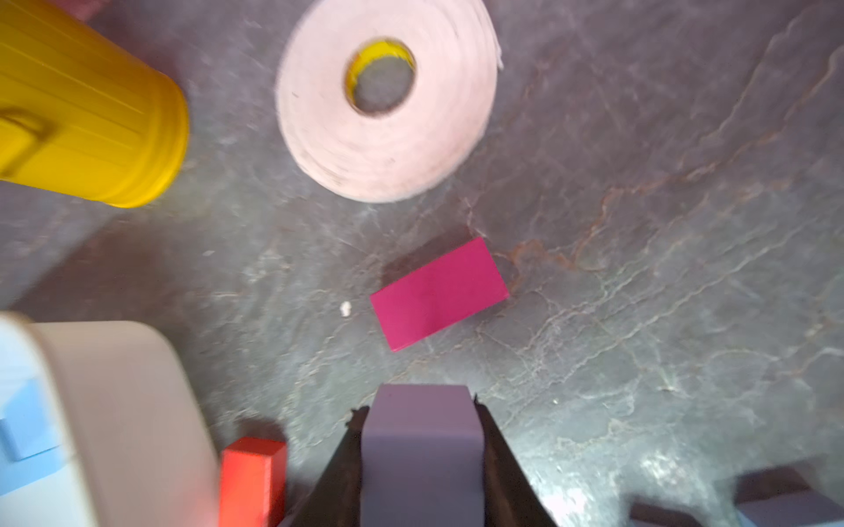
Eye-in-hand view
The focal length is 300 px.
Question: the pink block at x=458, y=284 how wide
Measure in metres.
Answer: 0.027 metres

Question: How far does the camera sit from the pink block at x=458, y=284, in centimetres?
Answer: 13.6 centimetres

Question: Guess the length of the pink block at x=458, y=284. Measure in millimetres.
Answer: 59 millimetres

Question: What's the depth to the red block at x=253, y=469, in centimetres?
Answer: 15.0 centimetres

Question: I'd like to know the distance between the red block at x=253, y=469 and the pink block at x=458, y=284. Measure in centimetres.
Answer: 13.6 centimetres

